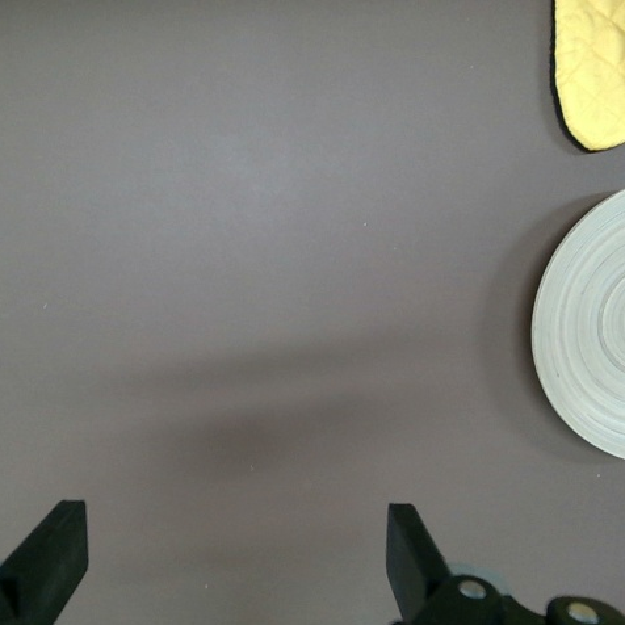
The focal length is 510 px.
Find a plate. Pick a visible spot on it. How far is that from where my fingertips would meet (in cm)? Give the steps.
Where the fingertips would meet: pixel (240, 513), depth: about 16.4 cm
Plate: pixel (611, 309), depth: about 52.4 cm
Ahead = object depth - fingertip depth = 52.4 - 16.4 = 36.0 cm
Right of the fingertips: about 36.3 cm
Down from the fingertips: about -7.4 cm
Straight-line distance = sqrt(ahead^2 + right^2 + down^2) = sqrt(36.0^2 + 36.3^2 + (-7.4)^2) = 51.7 cm
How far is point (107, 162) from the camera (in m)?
0.508
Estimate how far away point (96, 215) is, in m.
0.515
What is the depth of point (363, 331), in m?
0.535
